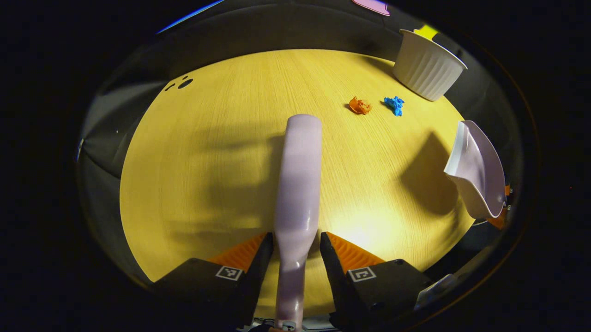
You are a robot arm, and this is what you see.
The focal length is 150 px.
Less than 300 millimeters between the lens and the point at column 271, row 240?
Yes.
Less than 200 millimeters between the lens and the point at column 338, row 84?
No.
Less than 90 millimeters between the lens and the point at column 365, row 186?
No.
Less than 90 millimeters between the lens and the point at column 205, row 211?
No.
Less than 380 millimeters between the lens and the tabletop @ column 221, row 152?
Yes.
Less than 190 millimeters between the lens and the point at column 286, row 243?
Yes.
